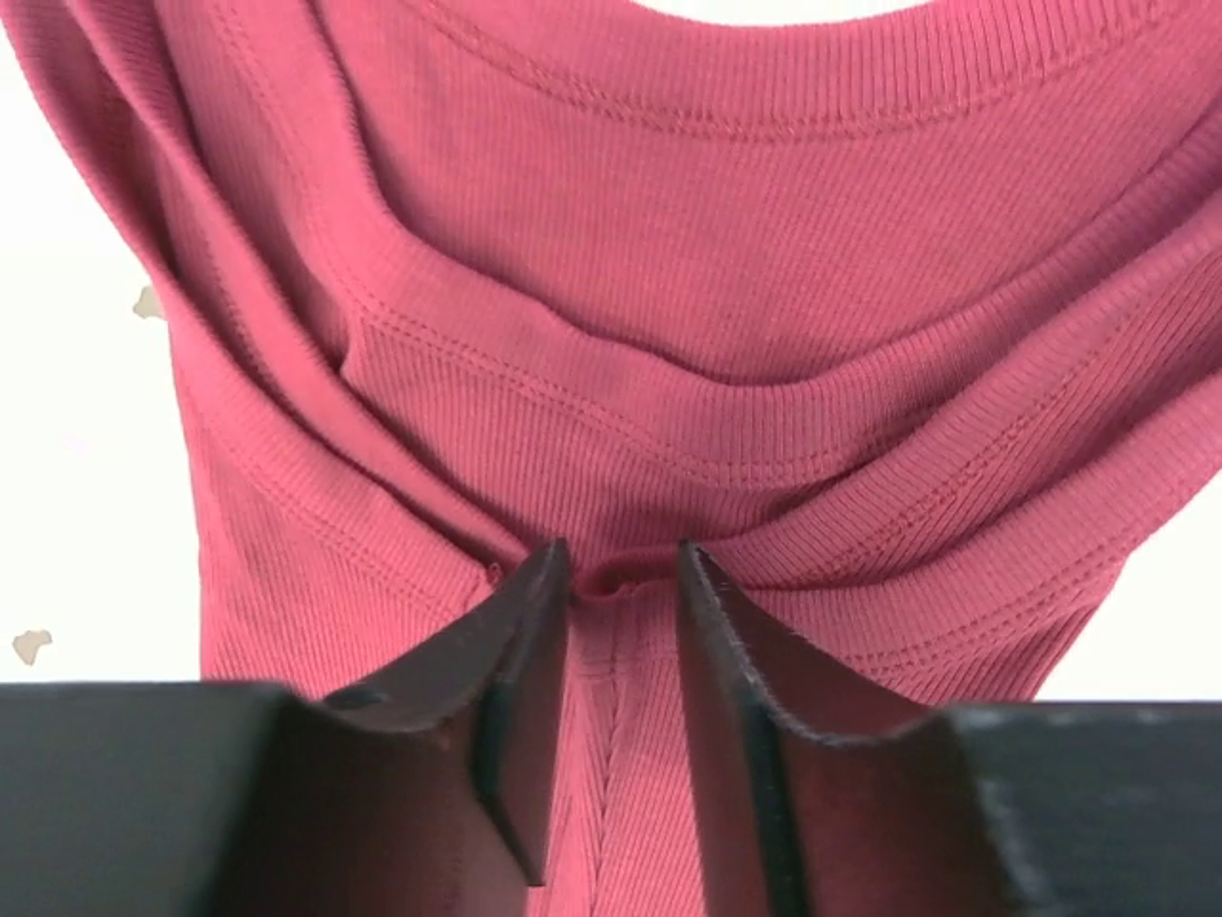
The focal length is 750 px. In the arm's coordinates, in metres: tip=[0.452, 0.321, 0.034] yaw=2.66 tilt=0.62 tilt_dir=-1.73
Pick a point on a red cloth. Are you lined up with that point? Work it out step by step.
Red cloth: at (846, 304)
Spot straight below the gripper: (622, 554)
Error right in the picture ~ 0.040 m
Error up in the picture ~ 0.050 m
Picture right, in the arm's axes = (cos(yaw), sin(yaw)) = (cos(2.66), sin(2.66)) = (-0.886, 0.463)
Picture up, in the arm's axes = (-sin(yaw), cos(yaw)) = (-0.463, -0.886)
Move = error right * picture right + error up * picture up = 0.040 * (-0.886, 0.463) + 0.050 * (-0.463, -0.886) = (-0.059, -0.026) m
New position = tip + move = (0.452, 0.321) + (-0.059, -0.026) = (0.393, 0.295) m
Distance to move = sqrt((-0.059)**2 + (-0.026)**2) = 0.064 m
Lined up (within 0.02 m)? 0.064 >= 0.02, so no
